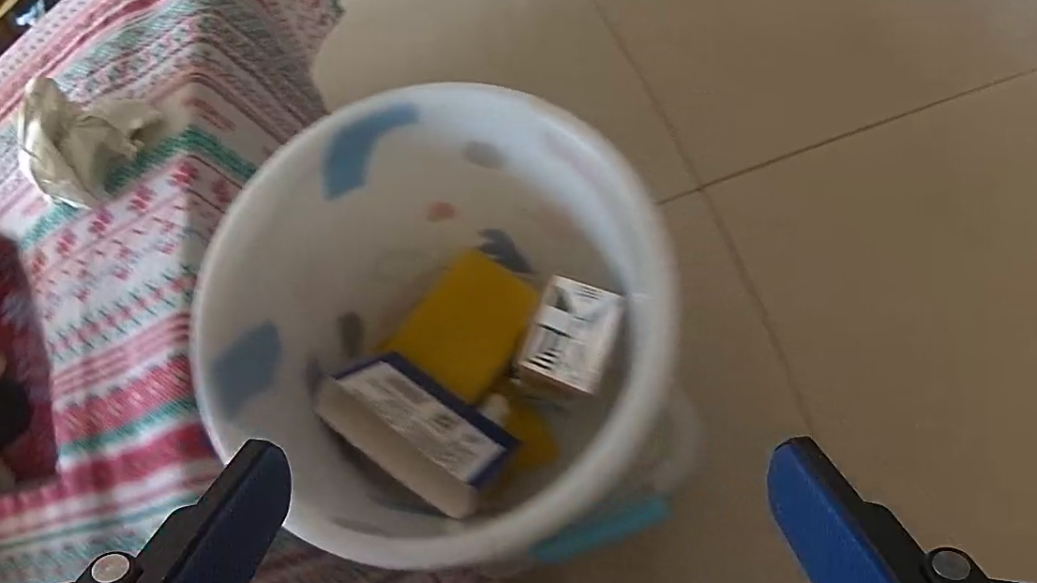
Q: Suppose you stand behind the camera facing the same way. Which shoulder, left or right, is the white trash bin at x=352, y=218 farther from?
A: Right.
Q: Held at the same distance in front of a wrist camera, which would block less of the view, the small carton at x=571, y=333 or the white trash bin at x=352, y=218?
A: The small carton.
Q: If the white trash bin at x=352, y=218 were slid straight up to the top edge of the photo, would it still be in the left half?
A: Yes.
Q: With a close-up lens at one fixed working distance, which of the white trash bin at x=352, y=218 or the small carton at x=571, y=333 would take more scanning to image completely?
A: The white trash bin.
